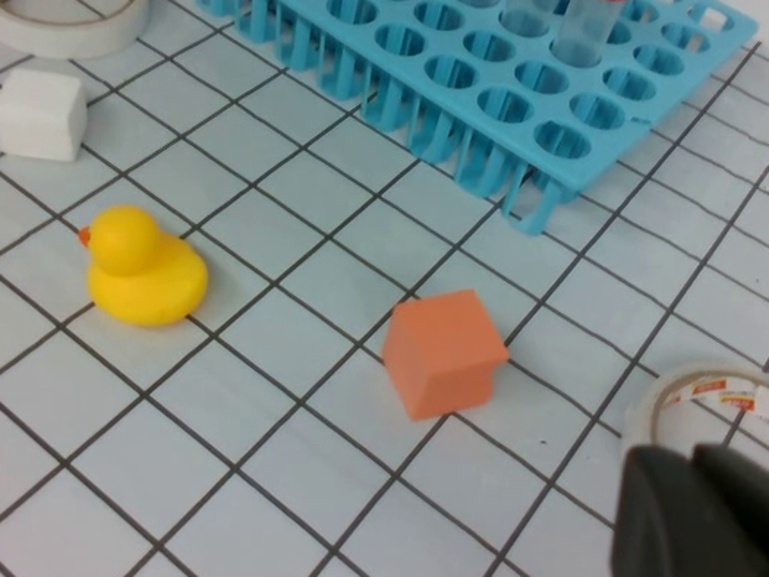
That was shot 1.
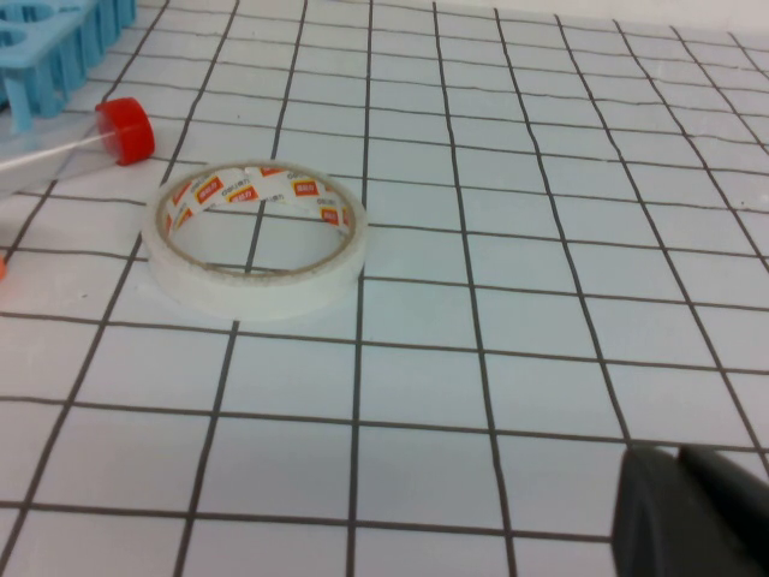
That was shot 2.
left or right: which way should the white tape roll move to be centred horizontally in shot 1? Left
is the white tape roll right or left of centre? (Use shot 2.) Left
